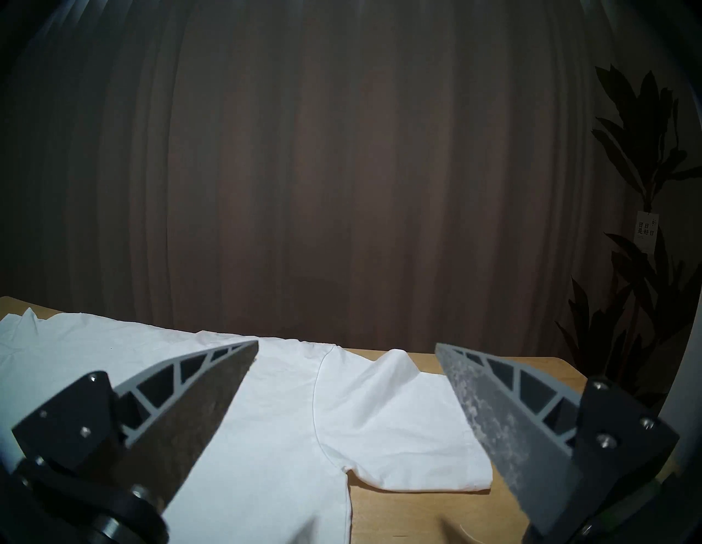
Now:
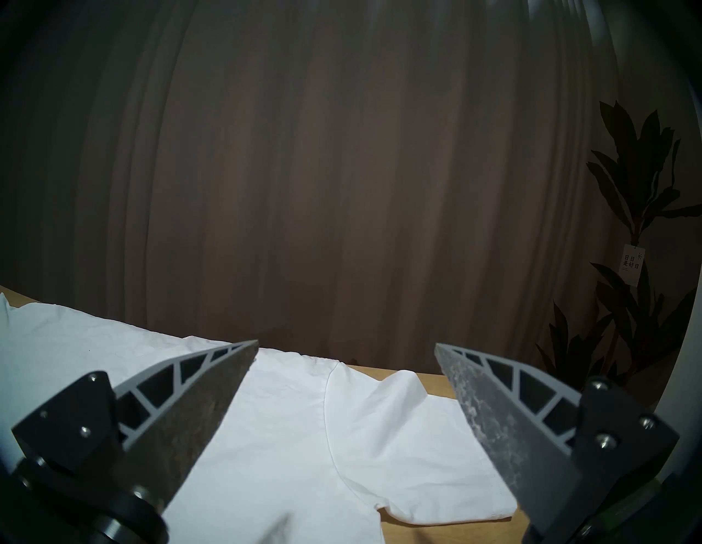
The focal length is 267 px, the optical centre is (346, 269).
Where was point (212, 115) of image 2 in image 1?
[214, 126]
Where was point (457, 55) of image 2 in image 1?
[445, 37]
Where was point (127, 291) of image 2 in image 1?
[154, 299]
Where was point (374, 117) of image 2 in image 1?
[368, 108]
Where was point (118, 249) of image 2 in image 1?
[141, 261]
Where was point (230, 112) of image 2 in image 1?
[231, 121]
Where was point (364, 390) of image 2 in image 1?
[356, 370]
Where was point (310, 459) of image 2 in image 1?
[295, 429]
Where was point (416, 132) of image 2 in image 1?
[412, 118]
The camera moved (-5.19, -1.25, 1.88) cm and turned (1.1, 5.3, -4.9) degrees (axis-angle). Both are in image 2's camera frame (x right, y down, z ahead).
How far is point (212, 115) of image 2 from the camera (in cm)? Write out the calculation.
In image 1: (214, 126)
Lens distortion: too large to triangulate
Depth ≈ 81.0 cm
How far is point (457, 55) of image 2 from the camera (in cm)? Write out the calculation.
In image 1: (445, 37)
Lens distortion: too large to triangulate
Depth ≈ 79.6 cm
